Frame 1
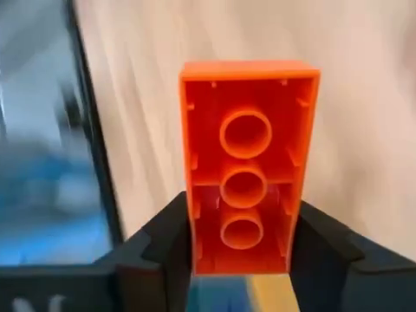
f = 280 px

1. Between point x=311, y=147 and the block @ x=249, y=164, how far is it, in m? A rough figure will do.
Approx. 0.27 metres
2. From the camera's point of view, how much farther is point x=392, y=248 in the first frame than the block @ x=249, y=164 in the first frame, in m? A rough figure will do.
Approx. 0.20 metres
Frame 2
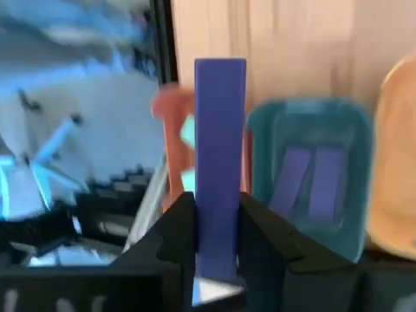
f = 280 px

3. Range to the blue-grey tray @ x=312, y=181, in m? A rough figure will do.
Approx. 0.29 metres
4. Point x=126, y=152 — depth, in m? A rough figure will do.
Approx. 1.44 metres
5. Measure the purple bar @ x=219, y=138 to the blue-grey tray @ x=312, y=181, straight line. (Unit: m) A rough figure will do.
Approx. 0.24 metres
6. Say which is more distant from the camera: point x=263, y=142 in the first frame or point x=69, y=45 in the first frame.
Point x=69, y=45 in the first frame
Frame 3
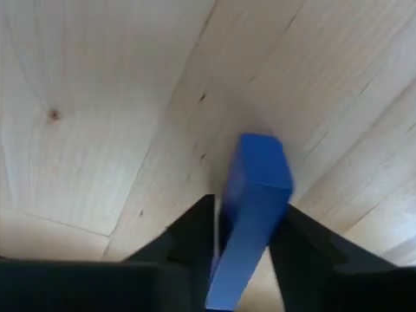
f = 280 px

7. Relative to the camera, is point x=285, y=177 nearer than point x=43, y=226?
Yes
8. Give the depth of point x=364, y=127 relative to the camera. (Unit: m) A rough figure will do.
Approx. 0.09 metres
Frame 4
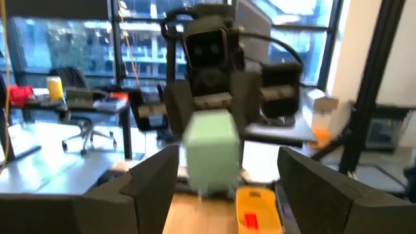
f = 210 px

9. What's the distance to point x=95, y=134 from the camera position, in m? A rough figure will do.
Approx. 3.01 metres
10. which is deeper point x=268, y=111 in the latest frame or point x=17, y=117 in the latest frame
Point x=17, y=117 in the latest frame
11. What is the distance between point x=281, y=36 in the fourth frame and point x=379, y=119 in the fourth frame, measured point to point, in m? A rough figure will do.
Approx. 1.87 metres
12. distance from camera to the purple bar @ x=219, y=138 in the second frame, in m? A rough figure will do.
Approx. 0.08 metres
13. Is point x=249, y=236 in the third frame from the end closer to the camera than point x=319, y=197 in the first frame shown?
Yes
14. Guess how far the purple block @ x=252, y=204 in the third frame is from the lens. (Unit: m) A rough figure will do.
Approx. 0.08 metres
